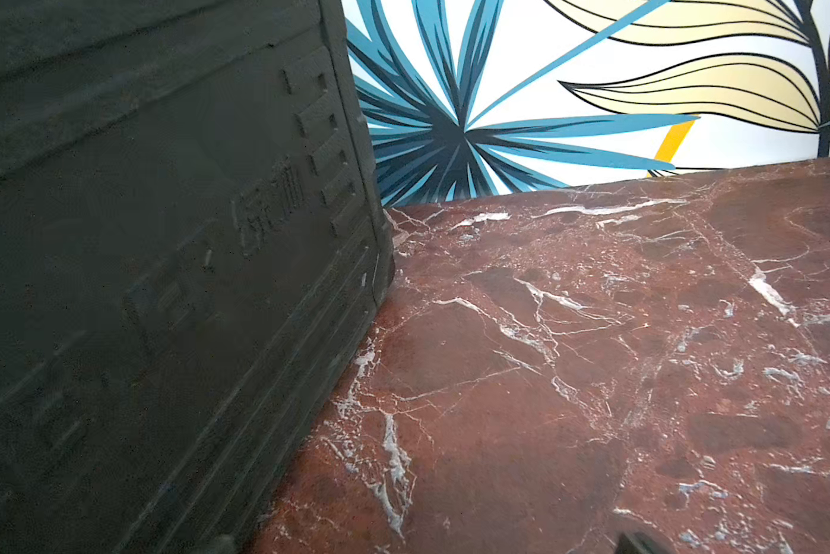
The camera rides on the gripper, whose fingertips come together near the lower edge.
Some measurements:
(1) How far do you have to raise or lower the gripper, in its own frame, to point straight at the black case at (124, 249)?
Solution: 5.3 centimetres up
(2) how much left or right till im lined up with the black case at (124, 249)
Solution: 8.9 centimetres left
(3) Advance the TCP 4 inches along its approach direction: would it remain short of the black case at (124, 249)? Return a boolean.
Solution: false
